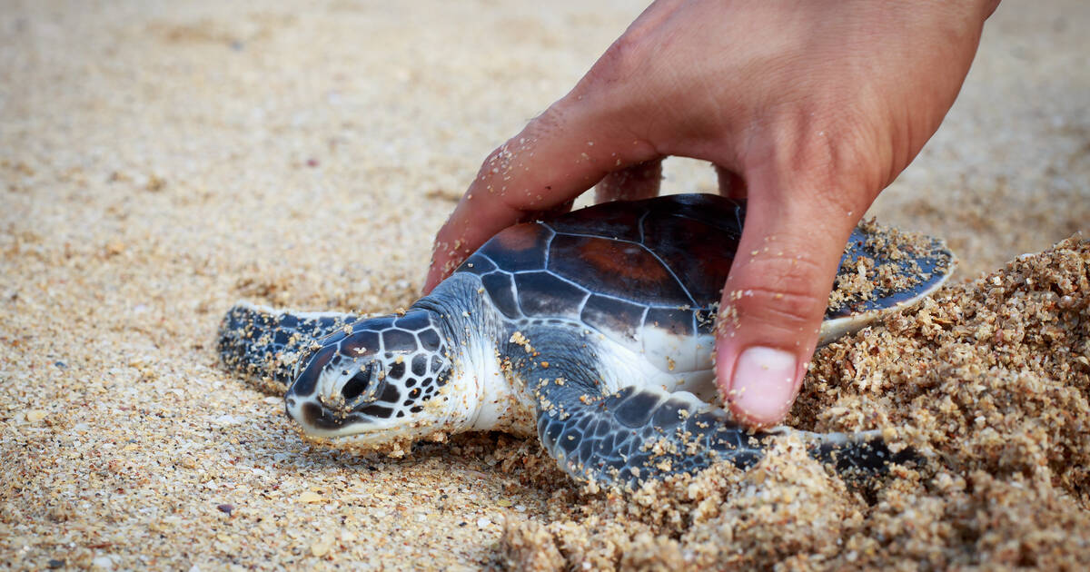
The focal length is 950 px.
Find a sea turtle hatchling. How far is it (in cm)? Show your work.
Location: (568, 347)
Endpoints: (235, 369), (949, 271)
Size in pixels = sqrt((949 - 235)**2 + (369 - 271)**2) = 721 px
Physical size ~ 18.0 cm
Depth = focal length * physical size / size in pixels = 950 * 18.0 / 721 = 23.7 cm
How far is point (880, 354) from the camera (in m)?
0.224
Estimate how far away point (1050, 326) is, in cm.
21.9
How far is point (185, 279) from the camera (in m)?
0.331
